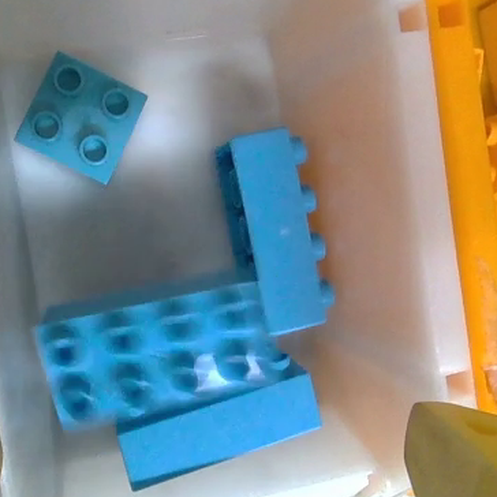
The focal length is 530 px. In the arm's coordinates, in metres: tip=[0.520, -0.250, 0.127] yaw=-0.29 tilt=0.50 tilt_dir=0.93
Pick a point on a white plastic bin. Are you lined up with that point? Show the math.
White plastic bin: pixel (380, 111)
Where the gripper would land: (160, 351)
Offset right in the image ≈ 0.052 m
Offset up in the image ≈ 0.066 m
Image right, in the arm's axes = (cos(yaw), sin(yaw)) = (cos(-0.29), sin(-0.29)) = (0.958, -0.286)
Image up, in the arm's axes = (-sin(yaw), cos(yaw)) = (0.286, 0.958)
Move = offset right · image right + offset up · image up = 0.052 · (0.958, -0.286) + 0.066 · (0.286, 0.958) = (0.069, 0.048) m
Goal = tip + move = (0.520, -0.250) + (0.069, 0.048) = (0.589, -0.202) m
Length of the move = √(0.069² + 0.048²) = 0.084 m
Lined up (within 0.02 m)? 0.084 ≥ 0.02, so no
